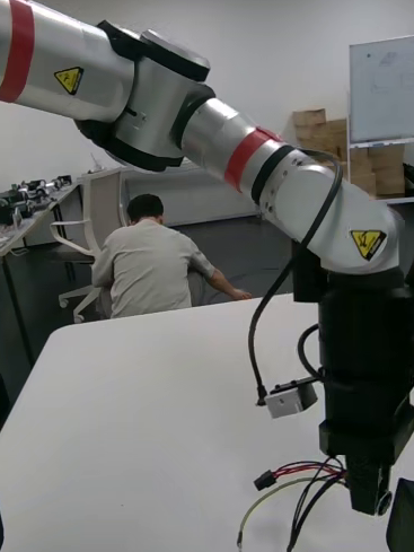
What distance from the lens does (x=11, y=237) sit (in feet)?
7.582

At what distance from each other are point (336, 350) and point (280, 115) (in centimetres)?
478.4

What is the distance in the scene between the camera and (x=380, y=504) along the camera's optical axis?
1.284 feet

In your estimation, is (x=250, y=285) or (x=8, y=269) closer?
(x=8, y=269)

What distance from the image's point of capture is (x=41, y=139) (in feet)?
14.424

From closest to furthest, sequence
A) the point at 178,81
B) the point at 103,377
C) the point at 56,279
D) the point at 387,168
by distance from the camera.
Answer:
the point at 178,81 < the point at 103,377 < the point at 56,279 < the point at 387,168

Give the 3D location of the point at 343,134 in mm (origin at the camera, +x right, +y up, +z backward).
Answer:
(1458, 1510, -4747)

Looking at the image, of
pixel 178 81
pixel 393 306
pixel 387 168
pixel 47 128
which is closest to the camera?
pixel 393 306

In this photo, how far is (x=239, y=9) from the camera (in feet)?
14.559

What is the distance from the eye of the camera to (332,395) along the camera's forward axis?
392mm

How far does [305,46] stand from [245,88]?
0.756 meters

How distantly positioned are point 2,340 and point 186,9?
11.896 feet

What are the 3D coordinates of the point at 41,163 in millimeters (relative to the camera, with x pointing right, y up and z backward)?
(-1682, 1145, -4457)

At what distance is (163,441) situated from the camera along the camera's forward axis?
0.688m

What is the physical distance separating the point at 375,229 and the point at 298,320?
0.714 meters

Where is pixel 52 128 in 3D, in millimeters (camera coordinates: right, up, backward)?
(-1542, 1476, -4381)

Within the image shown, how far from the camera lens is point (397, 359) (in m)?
0.366

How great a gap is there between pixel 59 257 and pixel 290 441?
2.520 metres

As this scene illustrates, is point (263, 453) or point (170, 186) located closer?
point (263, 453)

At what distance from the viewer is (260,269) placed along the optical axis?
12.241ft

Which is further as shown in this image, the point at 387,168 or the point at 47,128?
the point at 387,168

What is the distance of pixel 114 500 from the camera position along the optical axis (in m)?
0.587

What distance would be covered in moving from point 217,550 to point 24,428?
0.418 metres
